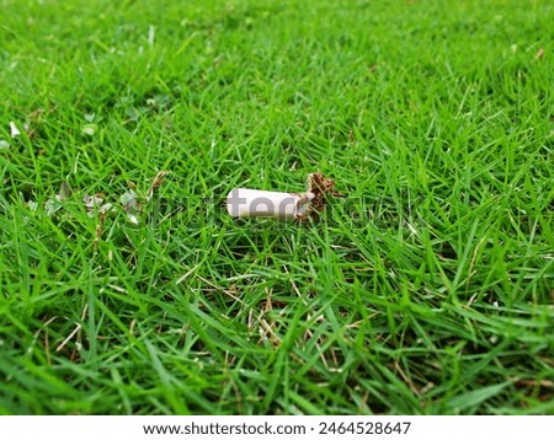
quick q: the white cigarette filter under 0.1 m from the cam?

No.

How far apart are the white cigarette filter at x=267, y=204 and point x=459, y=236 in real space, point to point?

~0.055 m.

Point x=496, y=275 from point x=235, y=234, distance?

~0.074 m.

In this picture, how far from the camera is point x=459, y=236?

~0.217 m.

